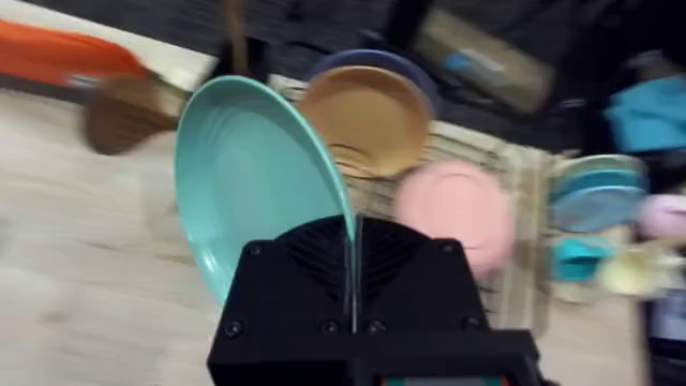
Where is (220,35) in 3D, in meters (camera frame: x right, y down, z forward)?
(-0.619, -0.737, 1.904)

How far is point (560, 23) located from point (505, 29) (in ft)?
1.40

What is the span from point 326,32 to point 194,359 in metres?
1.98

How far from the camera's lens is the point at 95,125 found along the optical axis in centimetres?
30.1

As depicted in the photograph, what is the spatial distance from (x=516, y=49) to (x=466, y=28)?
30.1 cm

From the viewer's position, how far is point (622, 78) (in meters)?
2.06

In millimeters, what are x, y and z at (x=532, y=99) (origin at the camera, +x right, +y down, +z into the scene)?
(979, -468, 2078)

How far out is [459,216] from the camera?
51.8 centimetres

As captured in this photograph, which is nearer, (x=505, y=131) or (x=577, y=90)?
(x=505, y=131)

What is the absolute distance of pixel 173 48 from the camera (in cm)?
59.9

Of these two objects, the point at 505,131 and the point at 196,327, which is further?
the point at 505,131

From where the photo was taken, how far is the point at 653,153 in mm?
1665

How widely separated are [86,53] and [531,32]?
2555 millimetres

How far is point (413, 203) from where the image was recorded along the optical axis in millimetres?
519

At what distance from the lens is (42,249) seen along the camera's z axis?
44.5 cm

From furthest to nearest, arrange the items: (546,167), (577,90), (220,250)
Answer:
(577,90)
(546,167)
(220,250)

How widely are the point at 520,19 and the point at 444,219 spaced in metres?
2.42

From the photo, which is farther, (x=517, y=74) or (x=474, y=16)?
(x=474, y=16)

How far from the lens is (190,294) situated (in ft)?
1.50

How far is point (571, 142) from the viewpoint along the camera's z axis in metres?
2.10

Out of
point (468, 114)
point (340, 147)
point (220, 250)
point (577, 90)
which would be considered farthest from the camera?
point (577, 90)

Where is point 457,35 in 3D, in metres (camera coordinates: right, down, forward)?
(0.580, -0.803, 2.075)

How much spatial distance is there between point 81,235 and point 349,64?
374 mm
